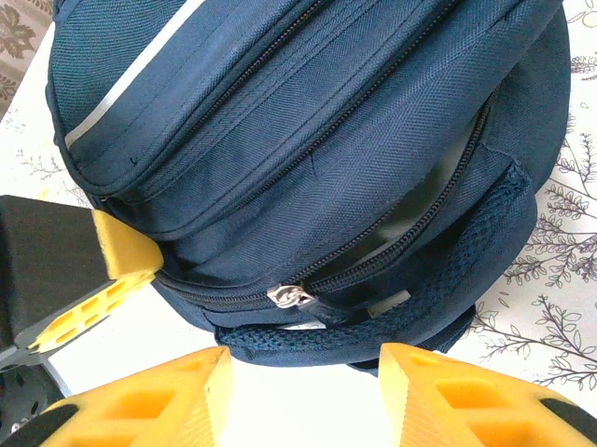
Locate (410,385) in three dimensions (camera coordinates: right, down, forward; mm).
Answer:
(21, 31, 69)

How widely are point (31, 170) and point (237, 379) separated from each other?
0.360 metres

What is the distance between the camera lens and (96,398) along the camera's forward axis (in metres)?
0.066

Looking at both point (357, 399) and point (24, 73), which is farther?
point (24, 73)

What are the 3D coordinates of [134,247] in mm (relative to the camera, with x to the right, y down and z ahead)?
(-74, 11, 161)

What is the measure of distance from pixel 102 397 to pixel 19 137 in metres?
0.509

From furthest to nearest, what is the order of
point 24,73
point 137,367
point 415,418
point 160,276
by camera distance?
point 24,73 > point 137,367 > point 160,276 > point 415,418

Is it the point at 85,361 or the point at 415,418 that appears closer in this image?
the point at 415,418

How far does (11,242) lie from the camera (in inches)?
5.17

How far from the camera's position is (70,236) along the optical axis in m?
0.145

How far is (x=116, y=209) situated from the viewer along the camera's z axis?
0.174 metres

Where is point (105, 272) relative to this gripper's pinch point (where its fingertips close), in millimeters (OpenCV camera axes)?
(-79, -16, 51)

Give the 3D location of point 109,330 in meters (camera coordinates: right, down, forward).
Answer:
(-0.155, 0.087, 0.293)

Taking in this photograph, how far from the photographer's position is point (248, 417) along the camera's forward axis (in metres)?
0.220

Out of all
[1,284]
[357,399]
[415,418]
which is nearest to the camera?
[415,418]

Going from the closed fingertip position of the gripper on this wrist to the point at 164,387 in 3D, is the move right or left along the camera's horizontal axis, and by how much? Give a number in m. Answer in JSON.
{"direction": "left", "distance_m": 0.028}

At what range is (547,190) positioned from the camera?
17.8 cm

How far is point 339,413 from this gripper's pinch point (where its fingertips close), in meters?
0.126

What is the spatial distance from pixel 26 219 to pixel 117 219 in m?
0.033

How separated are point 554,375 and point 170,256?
18.0 cm

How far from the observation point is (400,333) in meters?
0.139

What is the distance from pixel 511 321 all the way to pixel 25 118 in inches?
21.71

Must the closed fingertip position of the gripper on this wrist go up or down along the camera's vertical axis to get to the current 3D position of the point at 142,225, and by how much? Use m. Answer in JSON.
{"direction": "up", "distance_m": 0.034}

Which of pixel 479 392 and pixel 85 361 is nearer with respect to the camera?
pixel 479 392

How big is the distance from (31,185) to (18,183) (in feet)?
0.098

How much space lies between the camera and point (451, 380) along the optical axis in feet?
0.232

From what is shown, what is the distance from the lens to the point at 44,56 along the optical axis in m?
0.467
